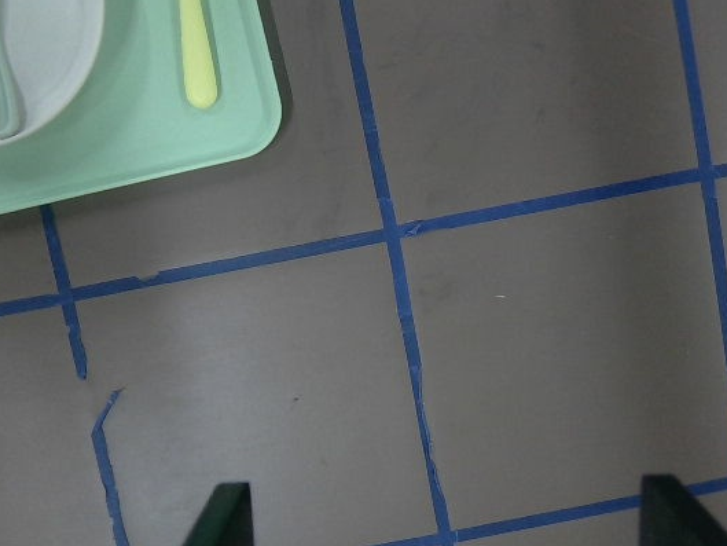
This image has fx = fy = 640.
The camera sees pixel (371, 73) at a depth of 0.459 m.
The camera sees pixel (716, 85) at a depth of 0.453 m.
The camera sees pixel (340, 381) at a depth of 0.484 m.
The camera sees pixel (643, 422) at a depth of 0.481 m.
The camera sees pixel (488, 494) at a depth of 0.489 m.
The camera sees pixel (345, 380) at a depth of 0.483 m.
